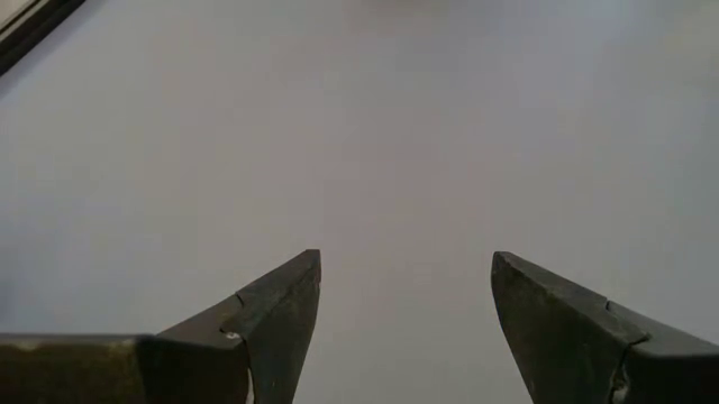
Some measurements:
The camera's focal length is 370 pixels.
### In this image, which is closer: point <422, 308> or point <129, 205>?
Point <422, 308>

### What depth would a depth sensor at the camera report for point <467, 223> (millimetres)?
About 250 millimeters

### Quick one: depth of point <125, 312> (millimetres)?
About 231 millimeters

